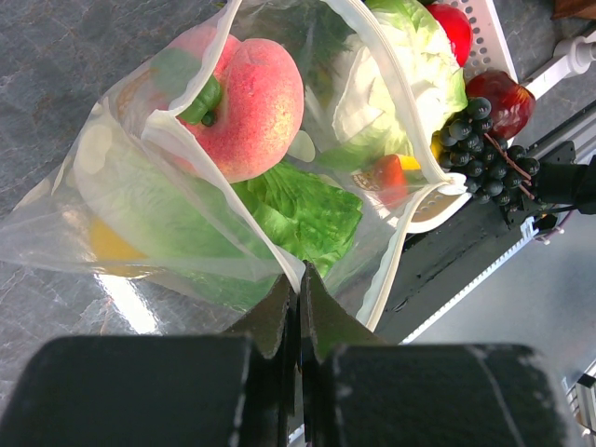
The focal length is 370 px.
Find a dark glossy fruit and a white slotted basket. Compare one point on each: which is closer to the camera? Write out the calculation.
Dark glossy fruit: at (479, 107), depth ≈ 30.9 cm
White slotted basket: at (489, 53), depth ≈ 40.0 cm
Comparison: 30.9 < 40.0
Answer: dark glossy fruit
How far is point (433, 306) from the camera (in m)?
0.521
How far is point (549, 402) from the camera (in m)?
0.031
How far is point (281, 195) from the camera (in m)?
0.214
